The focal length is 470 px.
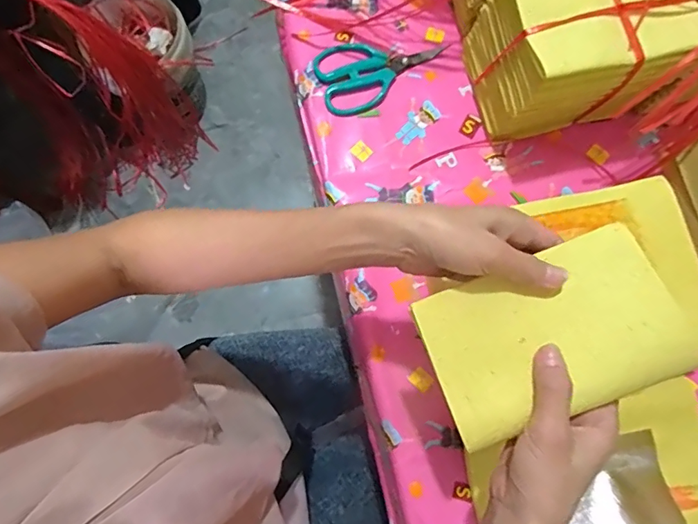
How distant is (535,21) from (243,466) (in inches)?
16.92

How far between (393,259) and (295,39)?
0.34 metres

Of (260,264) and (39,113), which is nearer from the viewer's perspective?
(260,264)

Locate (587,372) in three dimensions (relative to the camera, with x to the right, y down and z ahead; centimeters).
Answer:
(15.9, 7.4, 33.0)

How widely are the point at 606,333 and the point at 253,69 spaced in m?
1.25

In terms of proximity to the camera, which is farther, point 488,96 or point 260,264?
point 488,96

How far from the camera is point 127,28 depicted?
1.12 metres

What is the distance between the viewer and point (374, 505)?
2.034 ft

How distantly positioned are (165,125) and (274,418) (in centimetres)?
95.1

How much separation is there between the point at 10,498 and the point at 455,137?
0.49 meters

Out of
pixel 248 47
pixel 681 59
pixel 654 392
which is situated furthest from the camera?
pixel 248 47

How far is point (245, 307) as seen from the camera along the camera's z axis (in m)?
1.25

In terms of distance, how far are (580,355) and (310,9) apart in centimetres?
46.4

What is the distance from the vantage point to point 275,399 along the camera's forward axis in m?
0.61

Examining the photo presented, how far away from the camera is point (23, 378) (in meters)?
0.21

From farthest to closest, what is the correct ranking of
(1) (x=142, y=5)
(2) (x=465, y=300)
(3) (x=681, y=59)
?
1. (1) (x=142, y=5)
2. (3) (x=681, y=59)
3. (2) (x=465, y=300)

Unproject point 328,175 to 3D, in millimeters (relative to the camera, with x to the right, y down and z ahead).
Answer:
(-23, -93, 507)

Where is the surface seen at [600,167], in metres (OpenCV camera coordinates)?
(0.272, -0.103, 0.530)

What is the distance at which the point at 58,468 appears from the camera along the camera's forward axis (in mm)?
217

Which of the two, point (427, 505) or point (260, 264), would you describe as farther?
point (427, 505)

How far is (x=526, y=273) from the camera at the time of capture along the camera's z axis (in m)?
0.32

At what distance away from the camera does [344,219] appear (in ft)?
1.07

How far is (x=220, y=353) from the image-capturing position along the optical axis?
60.9 cm
